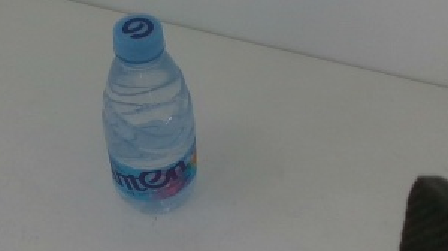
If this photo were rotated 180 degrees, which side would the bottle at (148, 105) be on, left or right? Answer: right
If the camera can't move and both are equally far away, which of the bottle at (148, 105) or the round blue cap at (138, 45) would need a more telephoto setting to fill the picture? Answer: the round blue cap
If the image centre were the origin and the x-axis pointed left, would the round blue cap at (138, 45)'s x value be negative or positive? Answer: positive
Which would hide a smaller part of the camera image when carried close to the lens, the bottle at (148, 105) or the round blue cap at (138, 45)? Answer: the round blue cap
